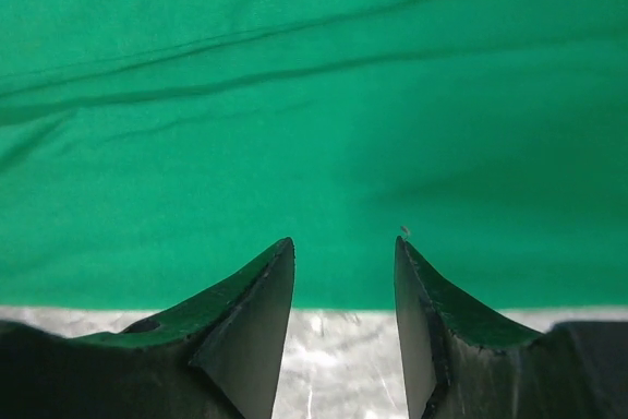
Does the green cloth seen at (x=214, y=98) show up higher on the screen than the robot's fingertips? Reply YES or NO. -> YES.
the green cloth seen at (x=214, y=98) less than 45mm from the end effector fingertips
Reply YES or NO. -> NO.
